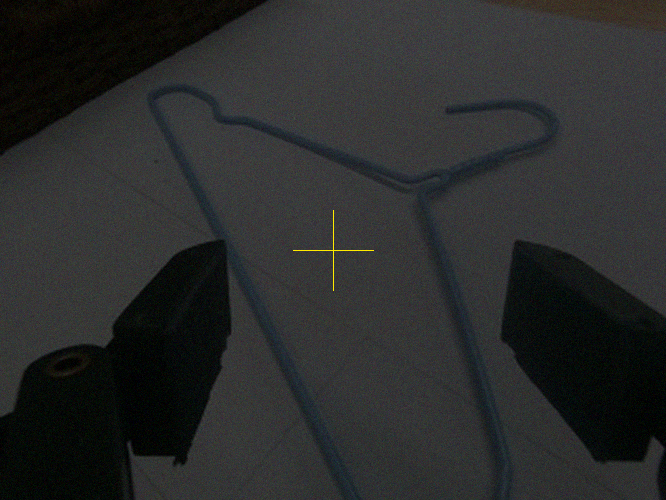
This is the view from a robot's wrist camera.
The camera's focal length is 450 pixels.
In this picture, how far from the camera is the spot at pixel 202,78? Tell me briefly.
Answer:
About 13.4 in.
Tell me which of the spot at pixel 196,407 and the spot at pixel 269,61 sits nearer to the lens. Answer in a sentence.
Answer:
It's the spot at pixel 196,407.
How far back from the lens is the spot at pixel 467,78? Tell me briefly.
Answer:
About 11.7 in from the camera.
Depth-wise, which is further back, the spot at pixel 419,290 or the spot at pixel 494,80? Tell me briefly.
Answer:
Probably the spot at pixel 494,80.
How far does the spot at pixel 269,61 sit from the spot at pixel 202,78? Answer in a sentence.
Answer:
They're about 2.0 in apart.
